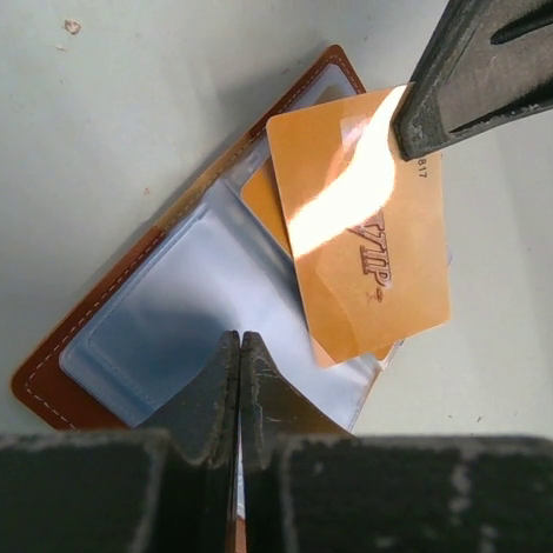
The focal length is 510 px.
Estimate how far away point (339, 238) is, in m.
0.159
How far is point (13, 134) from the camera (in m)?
0.125
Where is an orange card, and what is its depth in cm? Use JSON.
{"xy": [362, 208], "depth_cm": 15.8}
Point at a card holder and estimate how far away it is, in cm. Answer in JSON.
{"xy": [200, 281], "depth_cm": 14.7}
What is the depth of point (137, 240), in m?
0.143
